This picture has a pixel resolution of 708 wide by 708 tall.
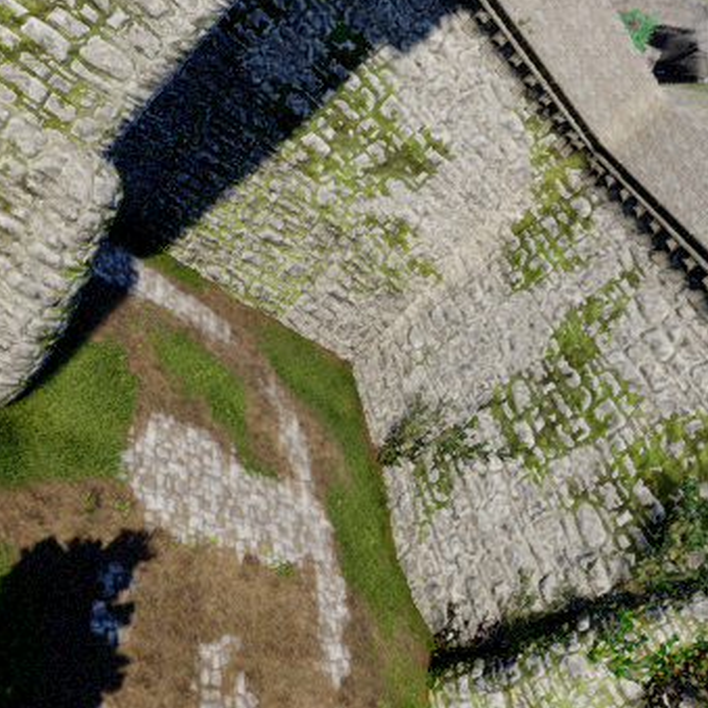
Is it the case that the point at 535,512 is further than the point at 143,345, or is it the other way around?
the point at 535,512

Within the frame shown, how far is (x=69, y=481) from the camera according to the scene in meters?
14.7

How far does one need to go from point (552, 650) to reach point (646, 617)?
2547mm

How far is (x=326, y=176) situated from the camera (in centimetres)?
2361

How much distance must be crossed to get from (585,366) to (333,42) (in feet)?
42.4

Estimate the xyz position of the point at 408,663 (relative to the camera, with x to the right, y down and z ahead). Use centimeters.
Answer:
(152, 869, 1901)

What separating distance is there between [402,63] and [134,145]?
8.84 meters

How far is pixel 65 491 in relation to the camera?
14.5 m

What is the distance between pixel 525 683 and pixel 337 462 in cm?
886

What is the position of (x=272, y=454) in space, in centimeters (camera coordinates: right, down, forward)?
(-255, 310, 2079)

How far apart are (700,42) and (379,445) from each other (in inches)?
2092

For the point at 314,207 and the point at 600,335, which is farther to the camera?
the point at 314,207

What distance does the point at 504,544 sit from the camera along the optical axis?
20962 mm

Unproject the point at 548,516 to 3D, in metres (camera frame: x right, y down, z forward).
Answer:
(5.85, 4.90, 20.37)

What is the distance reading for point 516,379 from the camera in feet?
76.5

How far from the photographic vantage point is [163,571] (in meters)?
15.4

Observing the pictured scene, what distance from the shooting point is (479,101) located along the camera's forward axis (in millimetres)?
22866

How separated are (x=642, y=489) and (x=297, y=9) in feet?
55.8

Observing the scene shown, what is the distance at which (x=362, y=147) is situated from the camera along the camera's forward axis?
2311 cm

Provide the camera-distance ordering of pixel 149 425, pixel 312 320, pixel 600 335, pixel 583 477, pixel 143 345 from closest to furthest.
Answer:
pixel 149 425 < pixel 143 345 < pixel 583 477 < pixel 600 335 < pixel 312 320

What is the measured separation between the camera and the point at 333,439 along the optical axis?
78.0ft

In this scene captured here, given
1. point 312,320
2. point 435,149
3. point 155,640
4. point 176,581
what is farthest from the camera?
point 312,320

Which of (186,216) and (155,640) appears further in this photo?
(186,216)
